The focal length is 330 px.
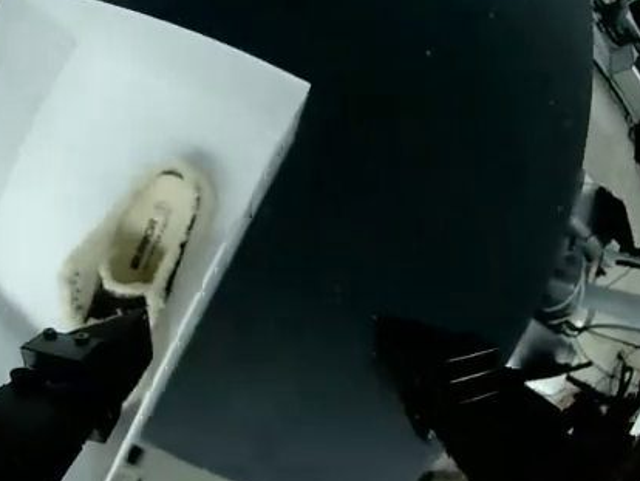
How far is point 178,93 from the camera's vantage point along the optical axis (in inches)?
10.78

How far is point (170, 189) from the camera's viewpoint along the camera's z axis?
25.9 cm

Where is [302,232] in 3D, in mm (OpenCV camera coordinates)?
(-17, -7, 308)

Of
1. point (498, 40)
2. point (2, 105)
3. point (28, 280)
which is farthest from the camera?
point (498, 40)

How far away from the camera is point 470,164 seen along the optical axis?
1.086 ft

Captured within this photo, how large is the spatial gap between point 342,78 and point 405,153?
0.328 ft

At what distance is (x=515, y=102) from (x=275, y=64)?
0.991ft

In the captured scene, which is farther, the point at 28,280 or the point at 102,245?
the point at 28,280

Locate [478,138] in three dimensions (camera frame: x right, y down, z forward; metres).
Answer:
(0.186, -0.108, 0.331)

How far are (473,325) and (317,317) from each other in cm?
19.0

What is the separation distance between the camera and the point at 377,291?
325 millimetres

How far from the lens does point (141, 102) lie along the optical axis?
0.27m

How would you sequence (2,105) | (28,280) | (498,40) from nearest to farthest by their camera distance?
(2,105) → (28,280) → (498,40)

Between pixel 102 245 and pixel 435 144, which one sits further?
pixel 435 144

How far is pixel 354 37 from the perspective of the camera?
0.30 m

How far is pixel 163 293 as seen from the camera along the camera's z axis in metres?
0.22

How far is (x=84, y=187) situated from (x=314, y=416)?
350 mm

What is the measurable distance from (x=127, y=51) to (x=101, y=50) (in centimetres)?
7.5

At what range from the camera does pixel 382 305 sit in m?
0.33

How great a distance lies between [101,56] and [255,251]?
27.5cm

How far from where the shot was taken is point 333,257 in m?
0.32

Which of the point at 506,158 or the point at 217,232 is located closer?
the point at 217,232

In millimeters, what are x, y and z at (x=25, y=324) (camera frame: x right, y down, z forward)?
(-343, 118, 265)
